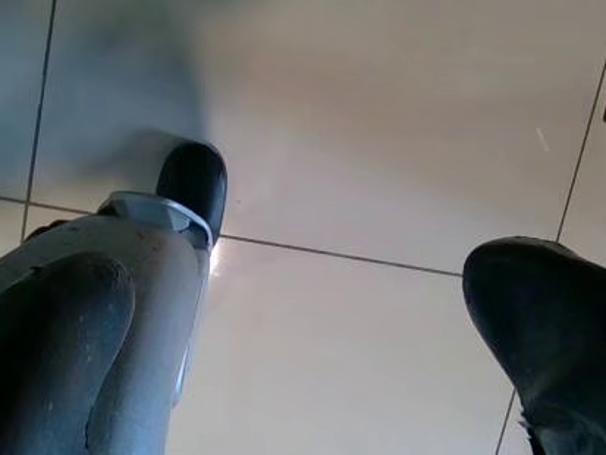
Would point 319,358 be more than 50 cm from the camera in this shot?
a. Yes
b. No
a
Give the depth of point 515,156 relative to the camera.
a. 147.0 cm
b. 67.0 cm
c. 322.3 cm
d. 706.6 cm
b
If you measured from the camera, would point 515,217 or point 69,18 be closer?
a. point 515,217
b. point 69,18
b
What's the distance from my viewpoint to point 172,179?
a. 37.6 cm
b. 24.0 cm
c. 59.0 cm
c
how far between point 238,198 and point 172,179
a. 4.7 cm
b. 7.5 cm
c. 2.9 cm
b
